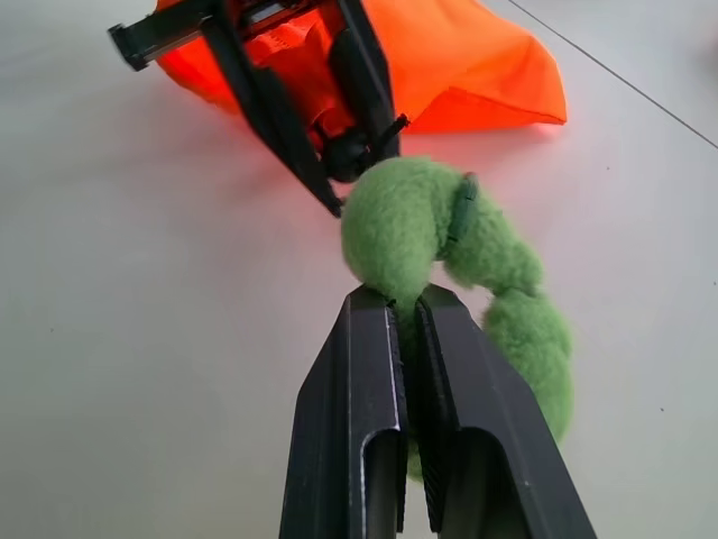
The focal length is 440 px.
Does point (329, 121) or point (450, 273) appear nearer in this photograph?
point (450, 273)

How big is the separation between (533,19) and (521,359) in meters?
0.33

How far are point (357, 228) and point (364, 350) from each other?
31 mm

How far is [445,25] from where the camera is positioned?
22.2 cm

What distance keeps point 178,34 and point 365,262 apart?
0.11 m

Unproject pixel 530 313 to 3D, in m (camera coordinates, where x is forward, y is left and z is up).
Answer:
(0.098, -0.039, -0.010)

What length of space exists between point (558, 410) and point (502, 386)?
1.73 inches

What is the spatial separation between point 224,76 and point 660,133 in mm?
259

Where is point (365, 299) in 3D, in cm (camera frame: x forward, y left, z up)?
(8.5, -0.2, -0.6)

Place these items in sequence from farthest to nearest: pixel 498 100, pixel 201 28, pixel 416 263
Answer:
1. pixel 498 100
2. pixel 201 28
3. pixel 416 263

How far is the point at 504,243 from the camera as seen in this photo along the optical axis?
0.10 meters

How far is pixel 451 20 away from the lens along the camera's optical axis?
226 millimetres

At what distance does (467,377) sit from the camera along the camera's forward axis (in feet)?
0.21

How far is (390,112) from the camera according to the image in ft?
0.49

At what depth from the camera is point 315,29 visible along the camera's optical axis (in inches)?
6.35

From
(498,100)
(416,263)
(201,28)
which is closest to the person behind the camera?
(416,263)

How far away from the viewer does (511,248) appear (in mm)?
101

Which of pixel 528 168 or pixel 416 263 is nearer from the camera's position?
pixel 416 263

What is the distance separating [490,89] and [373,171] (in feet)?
0.50

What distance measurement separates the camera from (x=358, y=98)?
0.483 feet

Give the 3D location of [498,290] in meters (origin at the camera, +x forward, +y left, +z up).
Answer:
(0.105, -0.034, -0.005)

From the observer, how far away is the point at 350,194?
0.10m

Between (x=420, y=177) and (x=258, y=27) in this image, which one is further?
(x=258, y=27)
